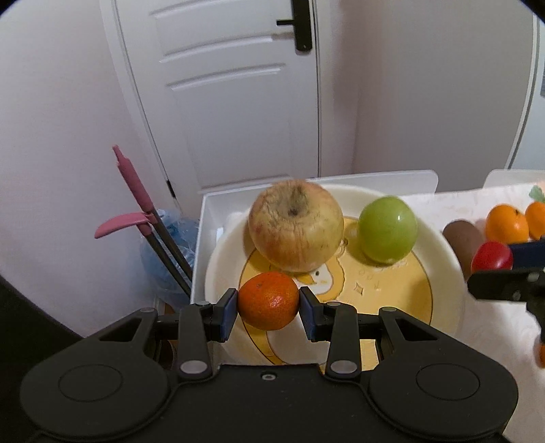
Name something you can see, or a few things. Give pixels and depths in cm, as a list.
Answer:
- green fruit (388,233): 18.4 cm
- yellow cartoon plate (439,273): 18.0 cm
- small tangerine (268,302): 13.4 cm
- wrinkled apple (295,226): 17.4 cm

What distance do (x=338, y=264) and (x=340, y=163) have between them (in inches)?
45.70

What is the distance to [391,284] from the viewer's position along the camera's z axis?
0.197 meters

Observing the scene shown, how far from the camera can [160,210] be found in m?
0.746

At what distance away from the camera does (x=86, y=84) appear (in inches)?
22.57

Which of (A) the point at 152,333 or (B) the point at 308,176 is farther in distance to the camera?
(B) the point at 308,176

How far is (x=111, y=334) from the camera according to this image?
0.246 ft

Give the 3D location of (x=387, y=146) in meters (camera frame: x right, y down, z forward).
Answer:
(0.459, -0.351, 0.874)

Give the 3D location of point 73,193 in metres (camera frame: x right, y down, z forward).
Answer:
(-0.566, -0.125, 0.564)

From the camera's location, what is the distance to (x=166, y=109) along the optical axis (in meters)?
0.942

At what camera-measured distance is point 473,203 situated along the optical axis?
0.855 feet

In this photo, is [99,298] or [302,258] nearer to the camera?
[302,258]

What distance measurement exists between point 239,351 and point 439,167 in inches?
28.31

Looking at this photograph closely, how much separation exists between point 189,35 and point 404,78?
0.803 m

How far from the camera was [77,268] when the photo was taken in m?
0.558

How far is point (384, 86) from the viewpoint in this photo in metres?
0.749

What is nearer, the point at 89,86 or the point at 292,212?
the point at 292,212

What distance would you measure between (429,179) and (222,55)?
93.3 centimetres
